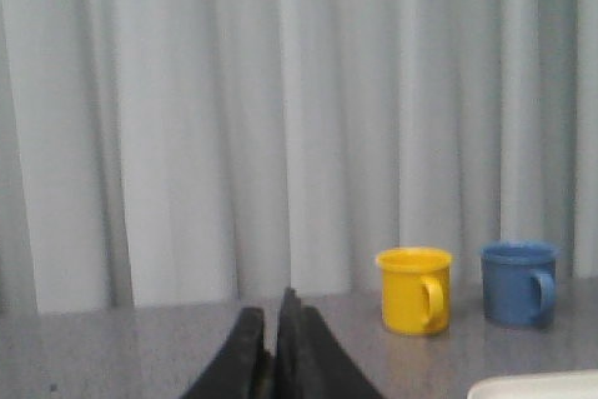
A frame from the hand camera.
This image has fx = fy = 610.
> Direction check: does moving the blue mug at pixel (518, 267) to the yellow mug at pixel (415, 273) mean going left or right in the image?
left
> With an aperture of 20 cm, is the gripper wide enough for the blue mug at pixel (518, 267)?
yes
